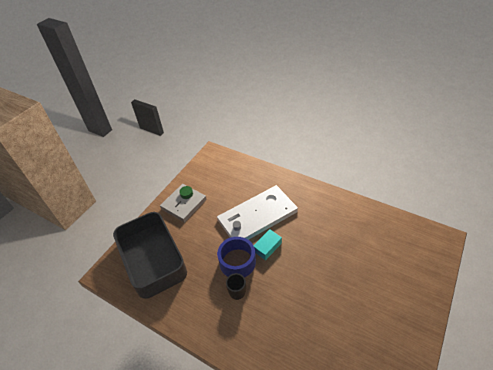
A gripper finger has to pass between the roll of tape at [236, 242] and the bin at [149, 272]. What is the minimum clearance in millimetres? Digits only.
82
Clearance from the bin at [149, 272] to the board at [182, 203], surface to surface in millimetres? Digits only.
39
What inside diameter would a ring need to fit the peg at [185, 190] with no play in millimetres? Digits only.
38
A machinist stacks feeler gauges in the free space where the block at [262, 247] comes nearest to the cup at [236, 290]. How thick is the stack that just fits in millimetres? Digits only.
86
